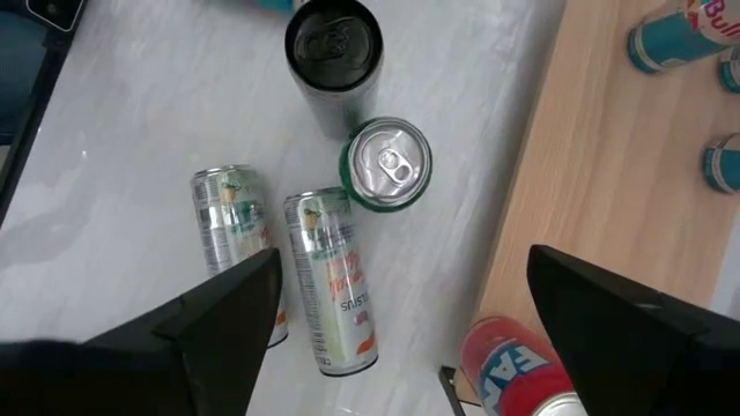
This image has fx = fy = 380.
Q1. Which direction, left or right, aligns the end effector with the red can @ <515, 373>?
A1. right

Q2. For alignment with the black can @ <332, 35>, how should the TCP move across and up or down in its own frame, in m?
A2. Move 0.031m left and 0.073m up.

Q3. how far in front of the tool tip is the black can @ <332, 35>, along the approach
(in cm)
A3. It's 13.1cm.

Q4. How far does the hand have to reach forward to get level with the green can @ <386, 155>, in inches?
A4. Approximately 5.5in.

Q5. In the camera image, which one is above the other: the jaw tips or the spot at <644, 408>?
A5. In the camera image, the jaw tips are above the spot at <644, 408>.

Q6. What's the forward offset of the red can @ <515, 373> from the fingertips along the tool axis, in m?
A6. The red can @ <515, 373>: 0.084m.

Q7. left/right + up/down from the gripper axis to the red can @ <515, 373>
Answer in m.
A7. It's 0.079m right and 0.120m down in the gripper's frame.

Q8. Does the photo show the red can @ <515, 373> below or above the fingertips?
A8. In the photo, the red can @ <515, 373> is below the fingertips.

